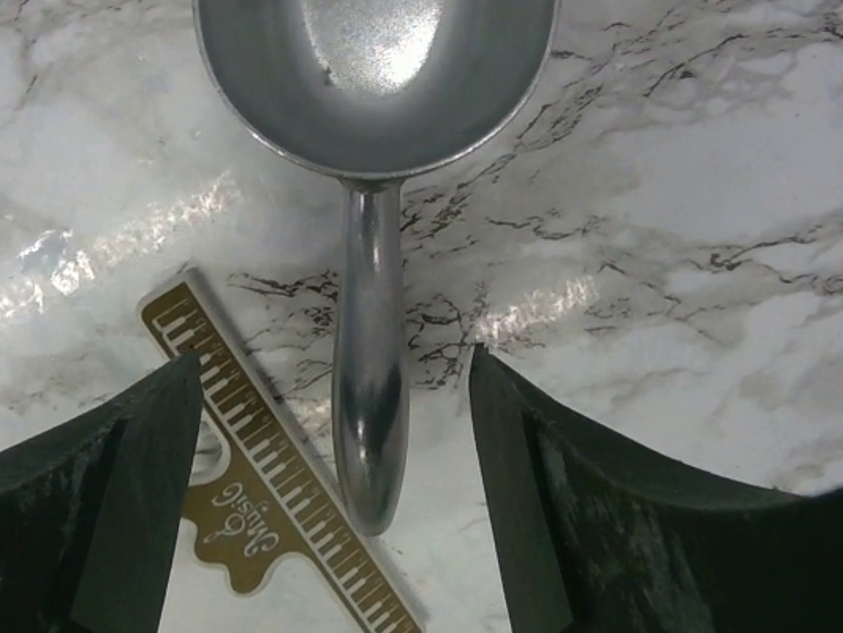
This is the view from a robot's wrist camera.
Q1. If a loop walks image rows from top to bottom, which of the small ruler-like strip at pixel <182, 318> or the metal scoop at pixel <375, 37> does it hit last?
[1] the small ruler-like strip
[2] the metal scoop
A1. 1

Q2. Counting pixel columns from the left edge, does the small ruler-like strip at pixel <182, 318> sit in a lower-numbered column than the metal scoop at pixel <375, 37>?
[1] yes
[2] no
A2. 1

Q3. If a pointer moved straight across the picture from right to left, would it pass the small ruler-like strip at pixel <182, 318> before the metal scoop at pixel <375, 37>?
[1] yes
[2] no
A3. 2

